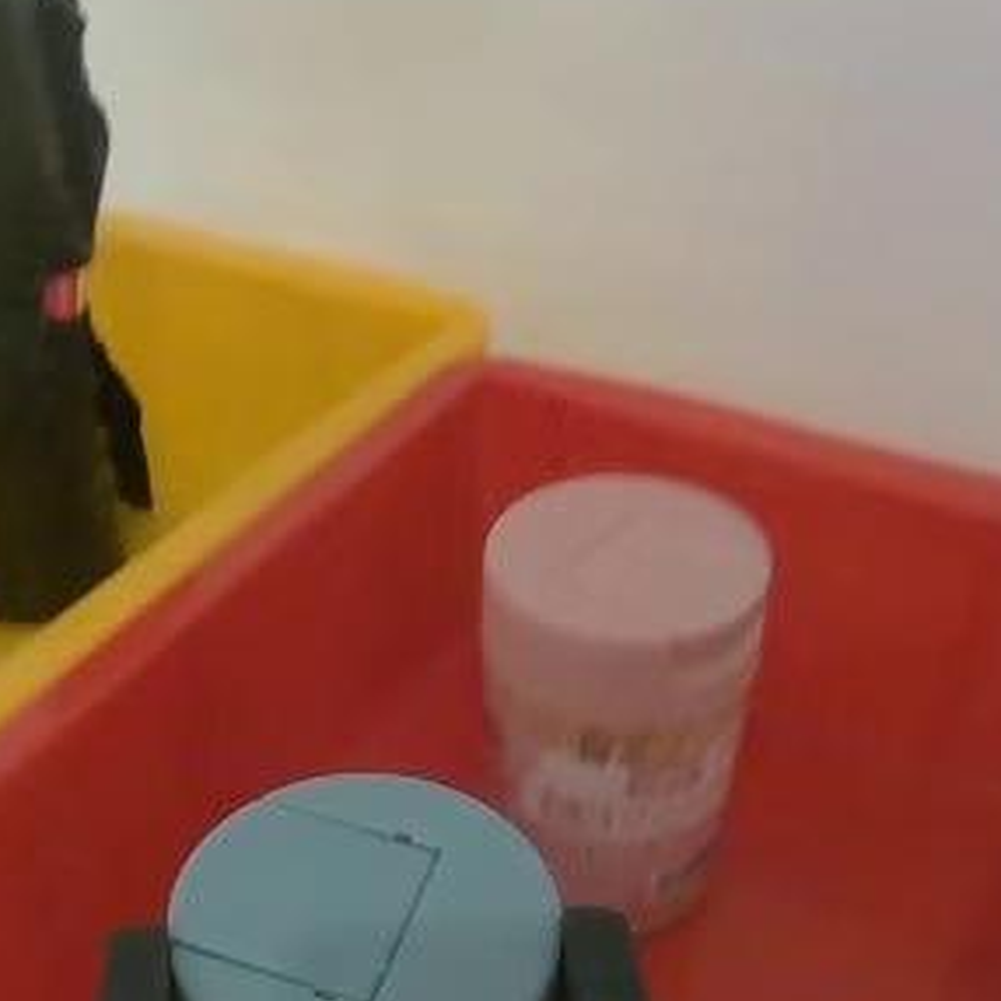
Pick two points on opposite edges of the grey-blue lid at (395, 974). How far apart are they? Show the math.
Real span ≈ 4.4 cm
Opposite edges: (176, 974), (551, 974)
Apparent span = 551 − 176 = 375 px
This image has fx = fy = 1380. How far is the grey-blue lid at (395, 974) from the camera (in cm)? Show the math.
Depth = focal length × real span / apparent span = 1380 × 4.4 / 375 = 16.2 cm
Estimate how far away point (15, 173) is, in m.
0.289
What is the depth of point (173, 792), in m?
0.270
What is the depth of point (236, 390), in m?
0.390
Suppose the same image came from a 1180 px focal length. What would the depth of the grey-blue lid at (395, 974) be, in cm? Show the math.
Depth = focal length × real span / apparent span = 1180 × 4.4 / 375 = 13.8 cm
